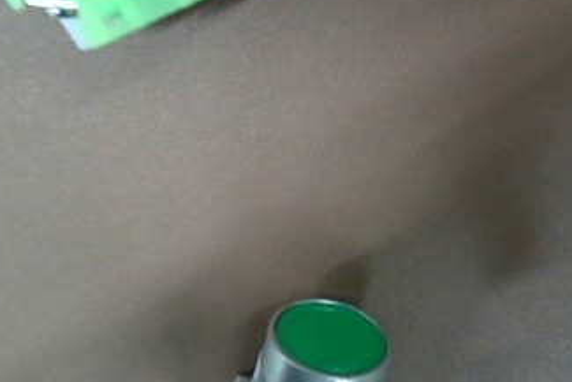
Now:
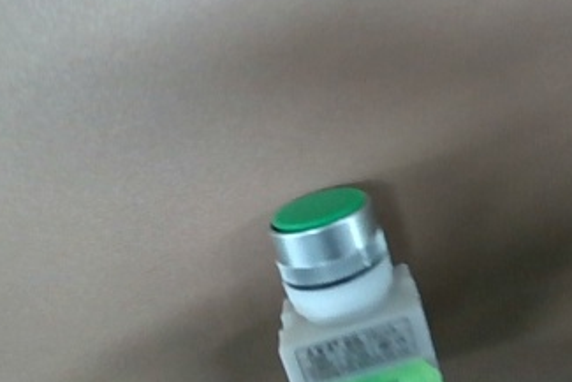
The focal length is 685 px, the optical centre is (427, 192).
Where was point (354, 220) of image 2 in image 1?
moved
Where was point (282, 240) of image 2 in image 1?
moved
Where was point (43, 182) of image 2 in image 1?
out of view
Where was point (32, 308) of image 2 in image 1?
out of view
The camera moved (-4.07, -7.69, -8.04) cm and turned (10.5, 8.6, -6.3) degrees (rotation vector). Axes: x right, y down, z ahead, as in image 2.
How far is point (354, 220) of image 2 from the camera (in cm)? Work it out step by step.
Same point in image 1: it moved, so can't triangulate
Depth by eye ≈ 16.6 cm
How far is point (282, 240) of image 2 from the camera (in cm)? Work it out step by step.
Same point in image 1: it moved, so can't triangulate
Depth by eye ≈ 16.6 cm
